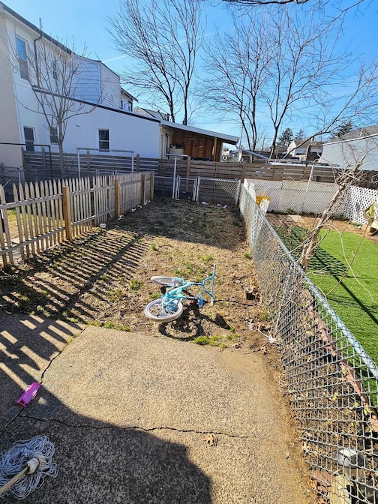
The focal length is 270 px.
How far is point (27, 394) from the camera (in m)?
2.564
